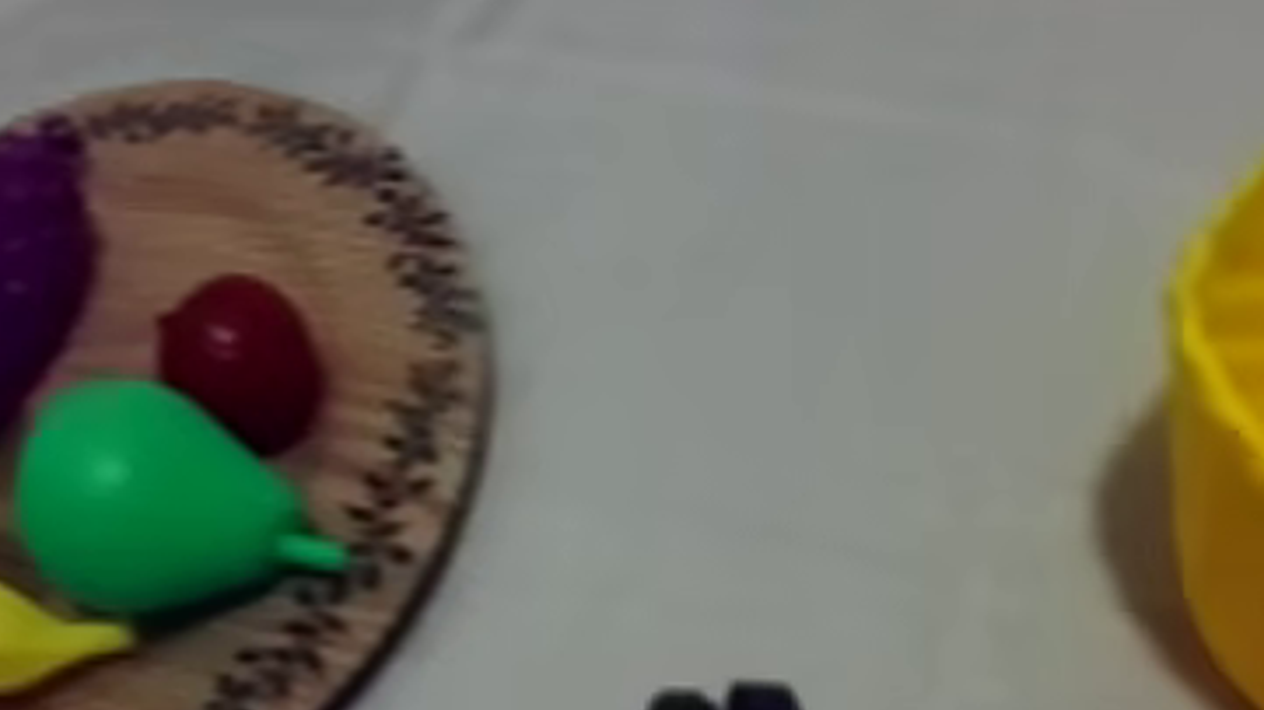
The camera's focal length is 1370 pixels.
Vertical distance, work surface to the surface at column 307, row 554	2.1 cm.
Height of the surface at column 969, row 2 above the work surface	0.0 cm.
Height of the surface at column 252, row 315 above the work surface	4.2 cm.
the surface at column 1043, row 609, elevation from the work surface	0.0 cm.
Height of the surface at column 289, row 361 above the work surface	3.1 cm.
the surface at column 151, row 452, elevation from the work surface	5.4 cm.
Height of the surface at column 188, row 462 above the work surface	4.9 cm.
